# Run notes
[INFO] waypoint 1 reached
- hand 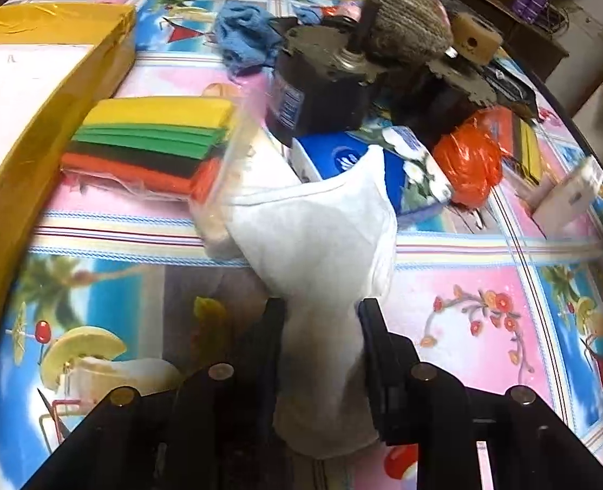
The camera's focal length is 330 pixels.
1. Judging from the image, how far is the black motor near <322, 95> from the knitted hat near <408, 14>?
5.8 cm.
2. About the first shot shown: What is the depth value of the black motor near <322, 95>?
14.7 cm.
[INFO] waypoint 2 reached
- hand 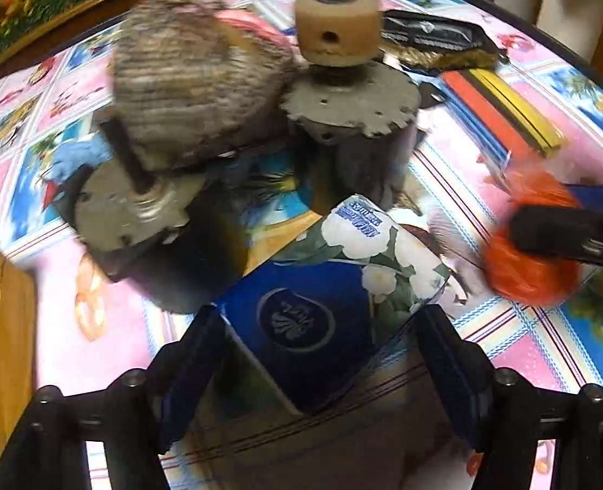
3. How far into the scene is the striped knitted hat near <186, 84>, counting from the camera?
7.3 cm.
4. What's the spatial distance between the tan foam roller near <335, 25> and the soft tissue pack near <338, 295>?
9.4 cm.
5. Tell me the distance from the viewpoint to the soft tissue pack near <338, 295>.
11.4 cm.
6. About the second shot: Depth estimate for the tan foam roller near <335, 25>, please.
9.7 cm.
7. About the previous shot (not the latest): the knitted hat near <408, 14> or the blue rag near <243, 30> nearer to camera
The knitted hat.
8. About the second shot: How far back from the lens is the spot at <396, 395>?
11.4 cm.
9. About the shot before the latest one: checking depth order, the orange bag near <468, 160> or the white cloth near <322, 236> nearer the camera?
The white cloth.
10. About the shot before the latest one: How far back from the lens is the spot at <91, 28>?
16.5 cm.
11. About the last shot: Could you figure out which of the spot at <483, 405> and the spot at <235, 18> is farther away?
The spot at <235, 18>.
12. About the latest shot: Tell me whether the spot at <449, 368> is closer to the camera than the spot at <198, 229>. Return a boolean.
True
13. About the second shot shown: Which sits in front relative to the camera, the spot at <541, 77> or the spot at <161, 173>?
The spot at <161, 173>.
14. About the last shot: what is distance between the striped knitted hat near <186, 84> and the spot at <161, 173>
3.6 cm.
